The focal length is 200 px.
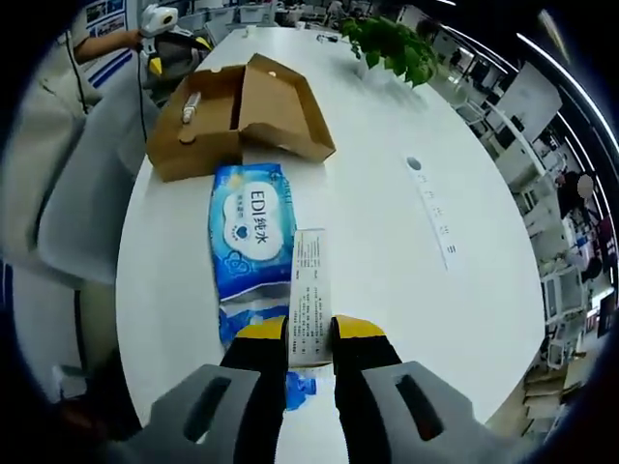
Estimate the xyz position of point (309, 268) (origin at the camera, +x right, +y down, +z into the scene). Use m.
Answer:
(-0.001, 0.030, 0.149)

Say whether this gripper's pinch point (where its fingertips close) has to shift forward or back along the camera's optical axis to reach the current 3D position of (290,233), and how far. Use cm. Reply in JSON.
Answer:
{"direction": "forward", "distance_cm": 12.8}

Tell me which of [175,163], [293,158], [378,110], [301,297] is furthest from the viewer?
[378,110]

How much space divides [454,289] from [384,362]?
1.105 feet

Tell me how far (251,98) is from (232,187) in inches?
7.12

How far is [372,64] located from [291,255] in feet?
2.008

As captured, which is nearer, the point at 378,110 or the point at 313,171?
the point at 313,171

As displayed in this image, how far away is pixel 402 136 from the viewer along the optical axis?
45.8 centimetres

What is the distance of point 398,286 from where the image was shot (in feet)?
0.931

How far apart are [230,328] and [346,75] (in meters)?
0.812

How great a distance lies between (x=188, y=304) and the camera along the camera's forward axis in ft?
0.734

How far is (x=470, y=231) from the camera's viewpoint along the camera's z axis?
365 millimetres

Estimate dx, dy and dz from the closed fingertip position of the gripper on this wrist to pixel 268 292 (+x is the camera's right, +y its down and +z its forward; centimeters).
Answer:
(-5.9, 1.7, 9.2)

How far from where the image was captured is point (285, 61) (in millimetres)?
585

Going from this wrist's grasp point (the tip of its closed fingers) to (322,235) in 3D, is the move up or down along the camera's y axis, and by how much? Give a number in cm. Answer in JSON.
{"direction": "up", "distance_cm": 4.9}

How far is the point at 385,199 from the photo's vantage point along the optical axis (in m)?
0.351

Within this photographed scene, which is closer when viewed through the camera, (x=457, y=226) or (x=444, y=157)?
(x=457, y=226)

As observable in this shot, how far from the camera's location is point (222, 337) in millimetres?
183

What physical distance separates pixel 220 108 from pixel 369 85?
52.6 cm

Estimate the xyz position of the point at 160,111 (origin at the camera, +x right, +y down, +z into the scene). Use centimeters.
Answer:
(-40.0, -31.1, 36.3)

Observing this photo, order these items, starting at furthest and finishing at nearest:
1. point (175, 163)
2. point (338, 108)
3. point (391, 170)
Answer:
point (338, 108) → point (391, 170) → point (175, 163)

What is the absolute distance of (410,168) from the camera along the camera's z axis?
0.404 m

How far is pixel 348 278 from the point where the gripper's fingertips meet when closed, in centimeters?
15.6

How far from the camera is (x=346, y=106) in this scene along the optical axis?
47.3 cm

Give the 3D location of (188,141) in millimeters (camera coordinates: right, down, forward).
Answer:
(-175, -124, 234)

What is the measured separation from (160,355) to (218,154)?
0.309 m

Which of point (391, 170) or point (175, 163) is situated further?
point (391, 170)
